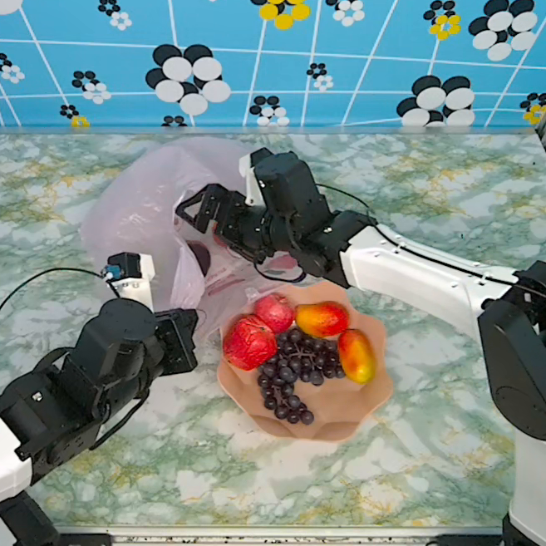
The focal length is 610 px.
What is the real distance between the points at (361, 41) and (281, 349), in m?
0.58
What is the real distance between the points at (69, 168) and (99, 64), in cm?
20.7
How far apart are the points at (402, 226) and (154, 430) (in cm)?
54.6
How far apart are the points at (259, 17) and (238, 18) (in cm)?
3.8
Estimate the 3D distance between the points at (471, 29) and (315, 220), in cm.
59.1
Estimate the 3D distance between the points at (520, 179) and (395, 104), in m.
0.27
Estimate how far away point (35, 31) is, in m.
1.10
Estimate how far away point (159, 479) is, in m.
0.82
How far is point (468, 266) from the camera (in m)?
0.57
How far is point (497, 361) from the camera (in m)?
0.52
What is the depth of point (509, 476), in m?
0.82
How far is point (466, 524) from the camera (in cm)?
78.8
